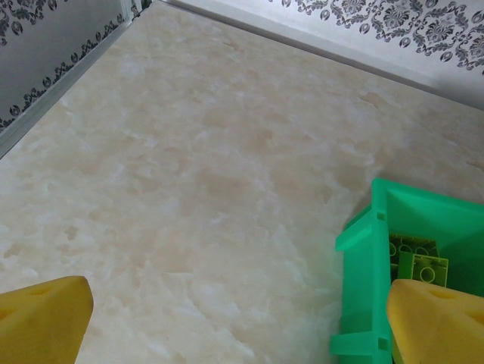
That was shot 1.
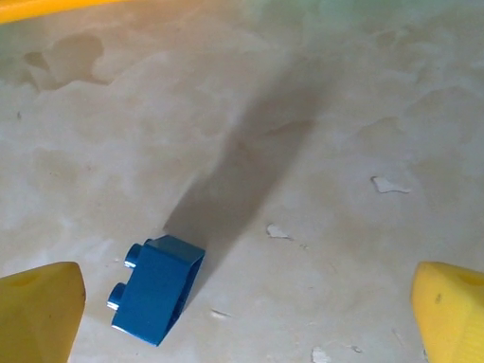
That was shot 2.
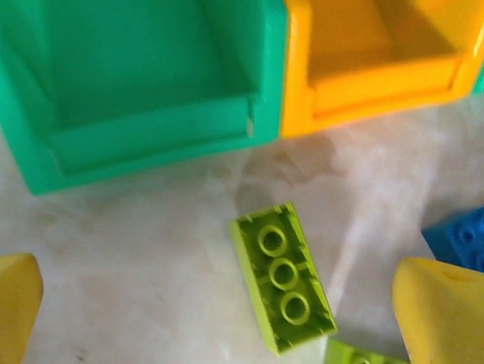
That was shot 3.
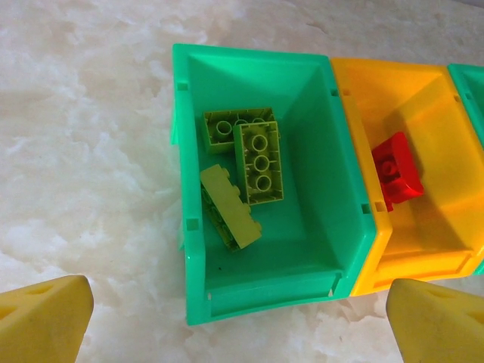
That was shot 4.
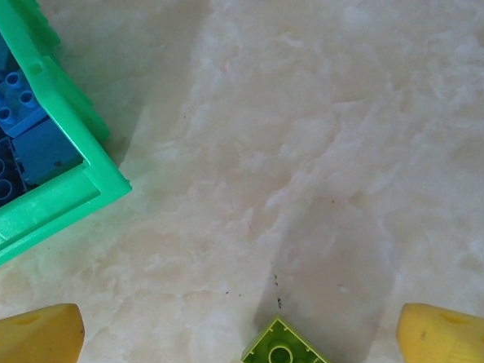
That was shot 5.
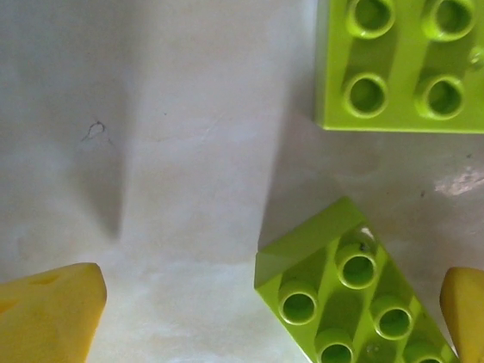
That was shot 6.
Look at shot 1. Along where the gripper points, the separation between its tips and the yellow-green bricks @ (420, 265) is 13.1 cm.
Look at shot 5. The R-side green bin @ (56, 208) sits 14.1 cm from the gripper's fingertips.
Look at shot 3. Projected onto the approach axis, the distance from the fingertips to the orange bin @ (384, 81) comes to 12.1 cm.
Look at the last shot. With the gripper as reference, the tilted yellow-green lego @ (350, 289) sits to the right.
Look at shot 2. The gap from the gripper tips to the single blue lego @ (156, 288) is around 5.5 cm.
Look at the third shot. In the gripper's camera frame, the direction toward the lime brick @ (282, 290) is down.
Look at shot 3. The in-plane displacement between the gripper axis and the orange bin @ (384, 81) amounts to 8.8 cm right and 1.1 cm up.
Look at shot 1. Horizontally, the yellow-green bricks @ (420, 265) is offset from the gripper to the right.
